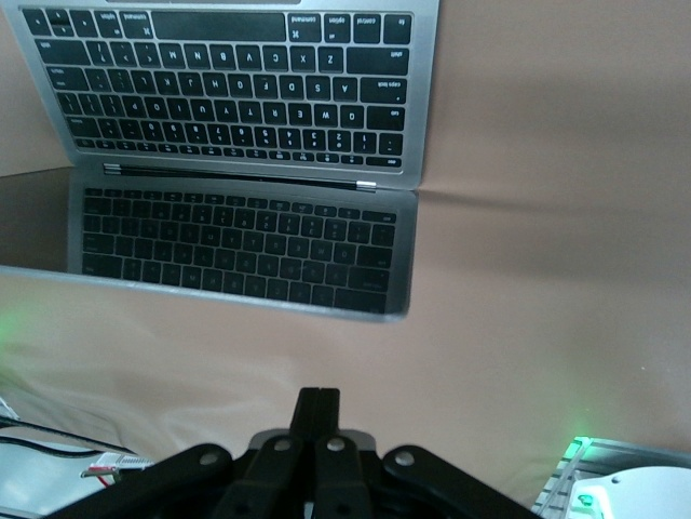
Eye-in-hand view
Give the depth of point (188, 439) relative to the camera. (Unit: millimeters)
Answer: Approximately 626 millimeters.
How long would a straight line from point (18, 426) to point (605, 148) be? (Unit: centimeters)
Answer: About 89.3 centimeters.
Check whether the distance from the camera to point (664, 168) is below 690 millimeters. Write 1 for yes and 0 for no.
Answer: 1
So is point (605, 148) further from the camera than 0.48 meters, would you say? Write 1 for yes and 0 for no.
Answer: 0
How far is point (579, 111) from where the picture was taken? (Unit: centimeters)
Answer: Roughly 27.5 centimeters.
